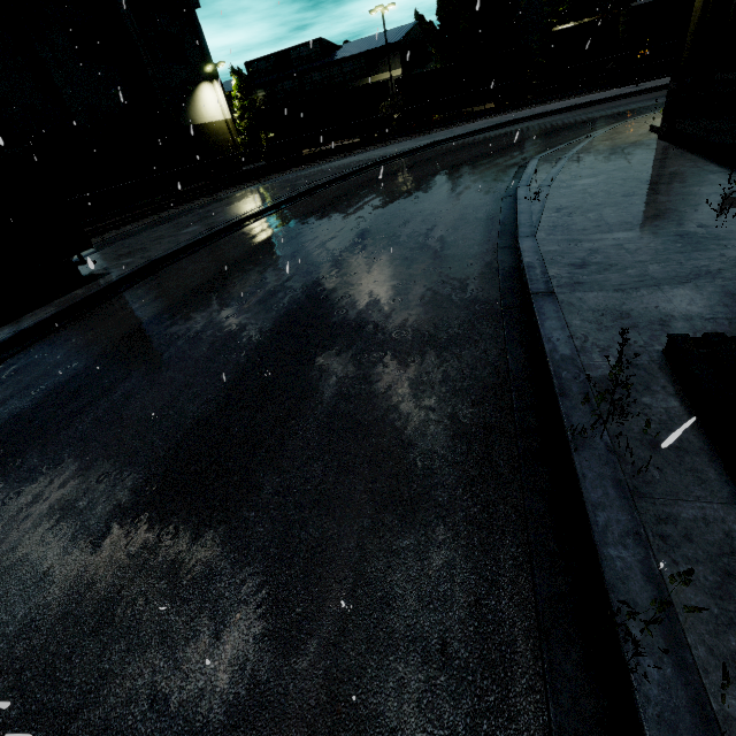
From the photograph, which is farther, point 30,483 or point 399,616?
point 30,483

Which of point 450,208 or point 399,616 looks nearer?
point 399,616

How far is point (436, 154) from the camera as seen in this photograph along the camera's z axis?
2125 centimetres

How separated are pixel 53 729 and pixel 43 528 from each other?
2164 mm

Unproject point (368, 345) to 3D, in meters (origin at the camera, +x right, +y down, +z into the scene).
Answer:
(0.01, -0.35, 5.75)

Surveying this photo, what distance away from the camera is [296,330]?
6.66 metres

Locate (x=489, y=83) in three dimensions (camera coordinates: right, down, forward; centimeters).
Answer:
(1129, -2649, 3425)

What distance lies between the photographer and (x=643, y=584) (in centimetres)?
227

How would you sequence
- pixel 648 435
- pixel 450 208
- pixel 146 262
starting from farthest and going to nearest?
pixel 146 262
pixel 450 208
pixel 648 435

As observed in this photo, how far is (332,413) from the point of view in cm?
460

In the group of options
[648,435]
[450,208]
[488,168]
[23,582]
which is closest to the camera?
[648,435]

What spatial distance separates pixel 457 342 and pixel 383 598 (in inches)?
139

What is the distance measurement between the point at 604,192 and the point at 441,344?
6782 millimetres

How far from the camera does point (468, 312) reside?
5.97 meters

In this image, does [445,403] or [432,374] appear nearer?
[445,403]

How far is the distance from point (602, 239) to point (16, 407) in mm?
10700

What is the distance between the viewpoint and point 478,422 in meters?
4.00

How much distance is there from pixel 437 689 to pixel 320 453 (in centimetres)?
230

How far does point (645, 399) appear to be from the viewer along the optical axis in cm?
346

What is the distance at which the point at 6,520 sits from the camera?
13.8 feet

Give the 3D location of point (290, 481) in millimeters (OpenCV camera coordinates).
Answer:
(-814, 1187, 3857)

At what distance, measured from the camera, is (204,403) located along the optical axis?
5.36 metres

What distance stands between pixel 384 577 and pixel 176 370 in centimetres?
510
